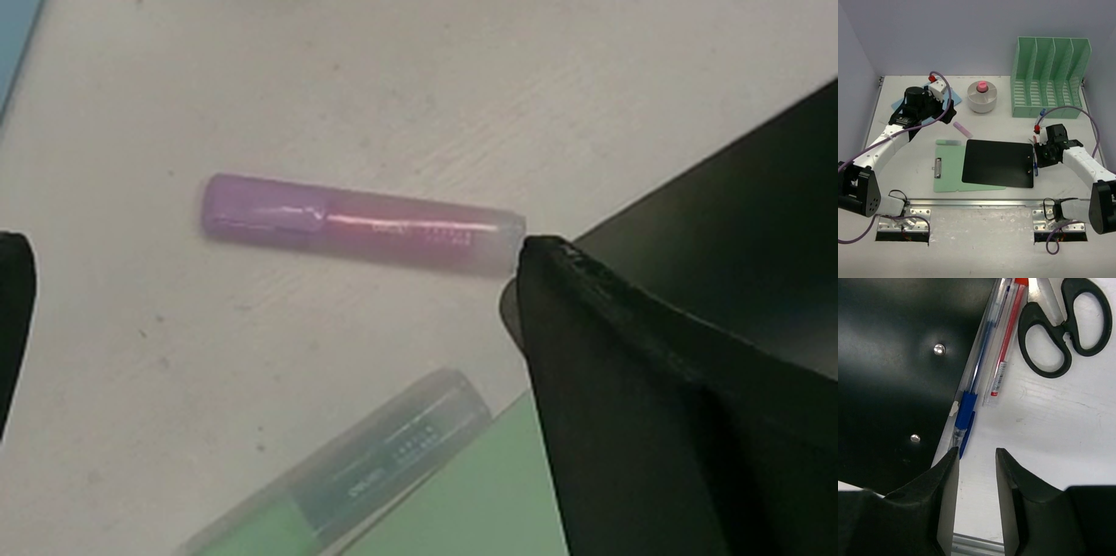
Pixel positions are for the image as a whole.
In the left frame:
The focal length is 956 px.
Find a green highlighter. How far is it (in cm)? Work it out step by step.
Pixel: (327, 492)
Endpoints: (306, 458), (355, 525)
Span in pixels = sqrt((355 - 306)^2 + (525 - 458)^2) = 83 px
Physical span ≈ 2.8 cm
Depth = focal length * physical span / span in pixels = 956 * 2.8 / 83 = 32.3 cm
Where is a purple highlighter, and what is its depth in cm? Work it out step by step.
Pixel: (364, 224)
Endpoints: (357, 255), (365, 195)
Span in pixels = sqrt((365 - 357)^2 + (255 - 195)^2) = 61 px
Physical span ≈ 2.2 cm
Depth = focal length * physical span / span in pixels = 956 * 2.2 / 61 = 34.5 cm
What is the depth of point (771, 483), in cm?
6.8
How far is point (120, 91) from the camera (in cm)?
37.0
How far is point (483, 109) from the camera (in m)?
0.369
